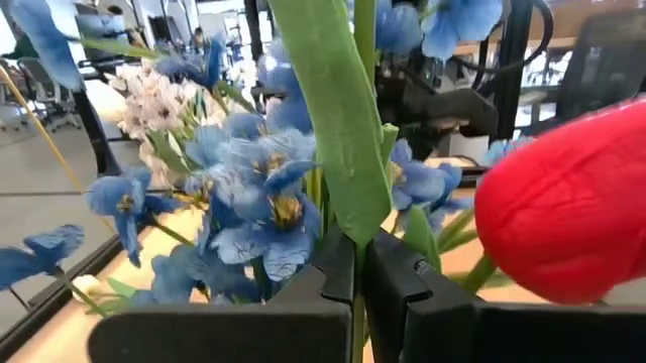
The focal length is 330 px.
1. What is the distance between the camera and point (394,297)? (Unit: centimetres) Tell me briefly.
In this image, the depth of point (394,297) is roughly 6.6 centimetres.
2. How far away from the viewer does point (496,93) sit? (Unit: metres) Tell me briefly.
In this image, the depth of point (496,93) is roughly 0.631 metres.
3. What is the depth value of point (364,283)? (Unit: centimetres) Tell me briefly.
The camera sees point (364,283) at a depth of 9.1 centimetres.
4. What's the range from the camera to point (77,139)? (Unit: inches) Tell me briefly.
From where the picture was taken, point (77,139) is about 149.3 inches away.
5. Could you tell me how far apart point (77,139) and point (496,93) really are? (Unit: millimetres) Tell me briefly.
Going straight from point (77,139) to point (496,93) covers 4539 millimetres.
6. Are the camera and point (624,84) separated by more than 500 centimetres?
No
